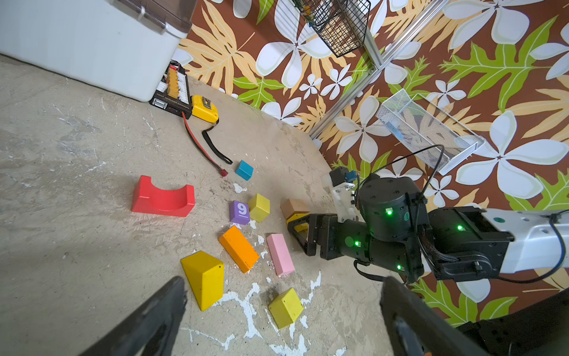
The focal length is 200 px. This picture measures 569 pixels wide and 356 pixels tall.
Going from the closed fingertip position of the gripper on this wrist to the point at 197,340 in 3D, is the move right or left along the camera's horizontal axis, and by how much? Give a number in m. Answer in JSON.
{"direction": "left", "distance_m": 0.084}

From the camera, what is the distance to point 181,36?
0.276 meters

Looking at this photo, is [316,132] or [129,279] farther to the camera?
[316,132]

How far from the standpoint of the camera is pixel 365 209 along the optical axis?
253 millimetres

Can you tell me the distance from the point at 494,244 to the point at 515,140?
1.829 feet

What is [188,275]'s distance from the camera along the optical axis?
0.221 meters

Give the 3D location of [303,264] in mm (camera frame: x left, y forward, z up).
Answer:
(-38, 371, -154)

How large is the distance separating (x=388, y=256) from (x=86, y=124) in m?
0.425

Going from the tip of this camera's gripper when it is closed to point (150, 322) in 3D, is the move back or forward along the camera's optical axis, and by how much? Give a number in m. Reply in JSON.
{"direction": "back", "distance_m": 0.023}

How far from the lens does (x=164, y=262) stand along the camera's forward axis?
0.715 feet

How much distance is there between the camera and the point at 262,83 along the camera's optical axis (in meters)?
0.661

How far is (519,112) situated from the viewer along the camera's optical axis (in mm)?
560

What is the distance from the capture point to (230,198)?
1.125ft

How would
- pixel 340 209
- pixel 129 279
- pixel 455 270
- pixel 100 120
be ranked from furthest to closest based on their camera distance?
pixel 340 209 → pixel 100 120 → pixel 455 270 → pixel 129 279

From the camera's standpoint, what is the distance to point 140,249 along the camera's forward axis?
21.0cm

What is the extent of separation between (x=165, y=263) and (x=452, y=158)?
29.17 inches

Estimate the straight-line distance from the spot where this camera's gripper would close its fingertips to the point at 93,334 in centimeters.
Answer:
17.3

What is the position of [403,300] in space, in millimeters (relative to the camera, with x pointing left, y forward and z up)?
(-47, 78, -46)

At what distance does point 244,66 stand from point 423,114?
63.6cm

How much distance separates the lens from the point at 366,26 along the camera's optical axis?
2.004ft

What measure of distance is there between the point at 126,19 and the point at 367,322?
594mm

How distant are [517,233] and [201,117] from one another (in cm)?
50.7

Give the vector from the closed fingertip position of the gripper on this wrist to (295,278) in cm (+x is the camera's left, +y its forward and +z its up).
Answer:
(-2.0, 24.1, -11.0)

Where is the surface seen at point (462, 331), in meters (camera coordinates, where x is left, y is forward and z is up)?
(-0.344, 0.382, -0.279)

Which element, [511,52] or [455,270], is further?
[511,52]

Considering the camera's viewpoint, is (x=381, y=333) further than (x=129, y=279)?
Yes

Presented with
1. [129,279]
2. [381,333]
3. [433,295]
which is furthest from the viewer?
[433,295]
